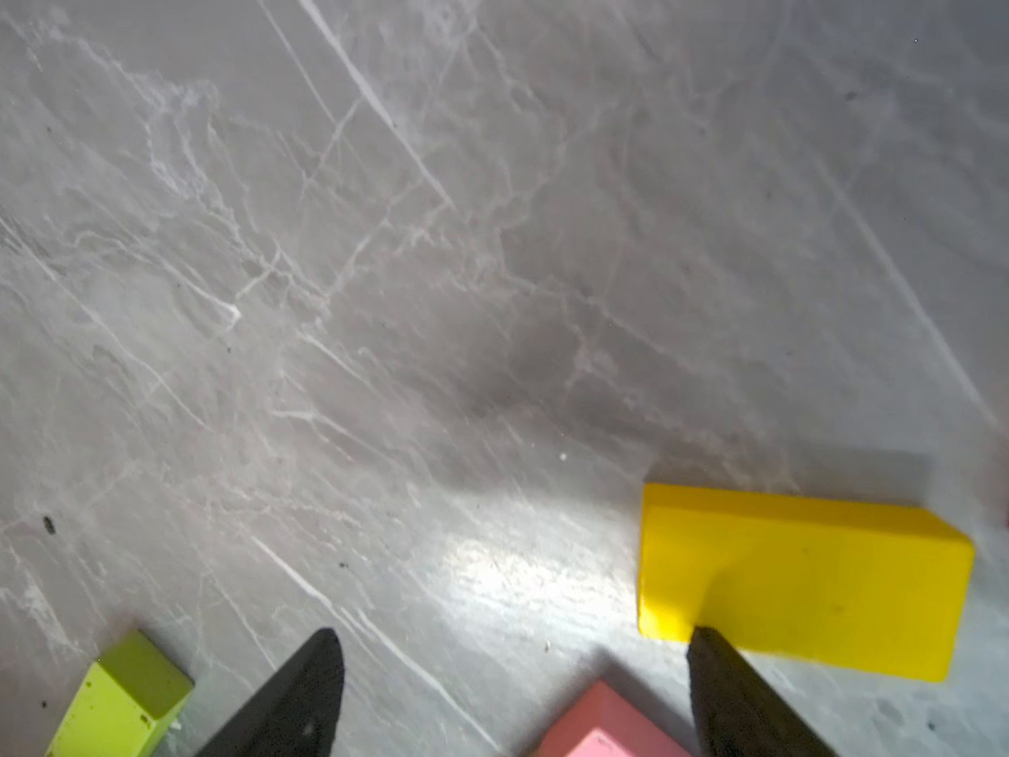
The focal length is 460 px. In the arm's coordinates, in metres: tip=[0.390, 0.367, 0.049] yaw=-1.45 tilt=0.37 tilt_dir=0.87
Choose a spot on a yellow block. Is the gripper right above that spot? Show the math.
Yellow block: at (823, 581)
Going straight down, the gripper lands at: (539, 567)
Offset right in the picture ≈ 0.061 m
Offset up in the picture ≈ 0.016 m (as if seen from straight overhead; perspective puts the point's pixel below the landing spot)
Picture right, in the arm's axes = (cos(yaw), sin(yaw)) = (cos(-1.45), sin(-1.45)) = (0.121, -0.993)
Picture up, in the arm's axes = (-sin(yaw), cos(yaw)) = (0.993, 0.121)
Move = offset right × picture right + offset up × picture up = 0.061 × (0.121, -0.993) + 0.016 × (0.993, 0.121) = (0.023, -0.059) m
Goal = tip + move = (0.390, 0.367) + (0.023, -0.059) = (0.413, 0.308) m
Length of the move = √(0.023² + (-0.059)²) = 0.063 m
Lined up (within 0.02 m)? 0.063 ≥ 0.02, so no
